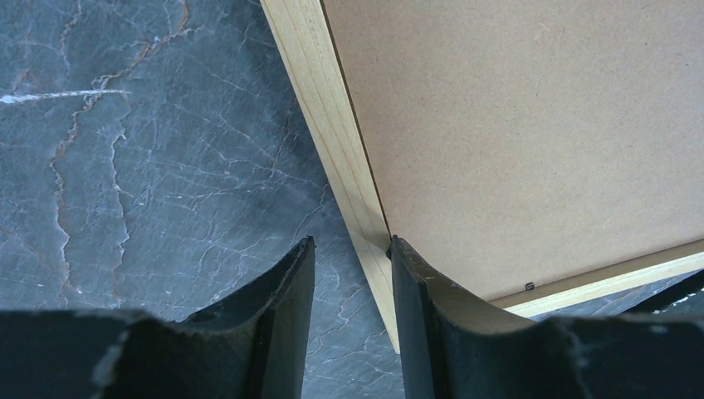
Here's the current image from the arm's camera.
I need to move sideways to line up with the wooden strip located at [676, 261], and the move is 17.2 cm right.
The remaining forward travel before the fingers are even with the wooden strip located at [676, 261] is 1.5 cm.
